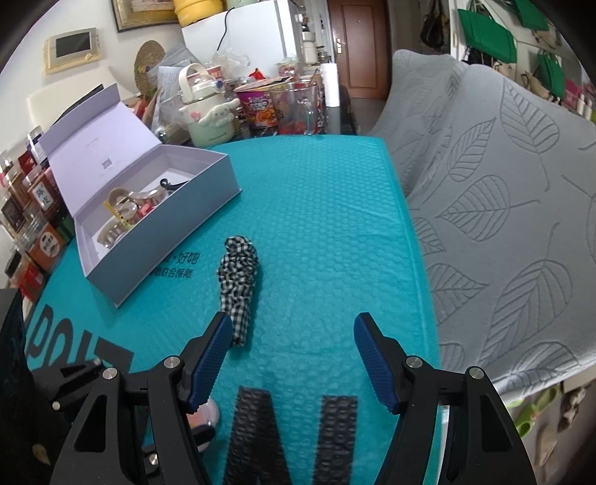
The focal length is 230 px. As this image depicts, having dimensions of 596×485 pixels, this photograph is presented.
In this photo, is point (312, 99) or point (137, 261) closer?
point (137, 261)

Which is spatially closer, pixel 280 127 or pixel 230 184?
pixel 230 184

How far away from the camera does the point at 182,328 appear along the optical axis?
0.180 metres

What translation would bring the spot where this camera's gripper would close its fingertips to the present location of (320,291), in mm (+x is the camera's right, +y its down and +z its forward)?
(21, -6, 56)

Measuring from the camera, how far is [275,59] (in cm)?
72.2

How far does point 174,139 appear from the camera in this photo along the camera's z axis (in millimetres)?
446

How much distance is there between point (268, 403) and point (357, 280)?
119 mm

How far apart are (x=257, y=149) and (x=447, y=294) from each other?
0.372 m

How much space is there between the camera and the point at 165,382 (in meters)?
0.062

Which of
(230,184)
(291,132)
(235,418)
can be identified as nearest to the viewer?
(235,418)

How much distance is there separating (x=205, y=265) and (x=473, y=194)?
0.362 m

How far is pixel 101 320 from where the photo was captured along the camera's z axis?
7.56 inches

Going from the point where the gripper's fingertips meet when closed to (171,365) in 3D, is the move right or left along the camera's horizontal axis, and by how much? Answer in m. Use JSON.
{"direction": "left", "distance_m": 0.047}

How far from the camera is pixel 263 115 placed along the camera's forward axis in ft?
1.454

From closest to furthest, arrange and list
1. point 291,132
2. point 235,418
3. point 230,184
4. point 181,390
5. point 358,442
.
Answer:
point 181,390 < point 358,442 < point 235,418 < point 230,184 < point 291,132

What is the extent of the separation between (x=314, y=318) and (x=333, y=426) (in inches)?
3.30

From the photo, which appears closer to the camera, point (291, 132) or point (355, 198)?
point (355, 198)

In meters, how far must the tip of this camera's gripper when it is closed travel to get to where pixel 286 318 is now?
0.049

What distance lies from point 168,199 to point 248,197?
0.103m

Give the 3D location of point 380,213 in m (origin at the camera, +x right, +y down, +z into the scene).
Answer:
(0.090, -0.043, 0.223)

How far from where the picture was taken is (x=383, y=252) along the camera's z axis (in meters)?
0.194

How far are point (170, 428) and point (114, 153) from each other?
472 millimetres

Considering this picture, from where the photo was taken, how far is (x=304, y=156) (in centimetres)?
31.2

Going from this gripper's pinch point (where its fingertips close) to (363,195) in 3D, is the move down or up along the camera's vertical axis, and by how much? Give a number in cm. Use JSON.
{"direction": "up", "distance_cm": 10.2}

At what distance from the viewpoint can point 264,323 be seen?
176 mm

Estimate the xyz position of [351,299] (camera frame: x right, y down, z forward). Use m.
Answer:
(0.046, 0.036, 0.175)

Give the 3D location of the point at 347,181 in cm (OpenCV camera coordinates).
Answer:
(6.6, -8.8, 26.4)
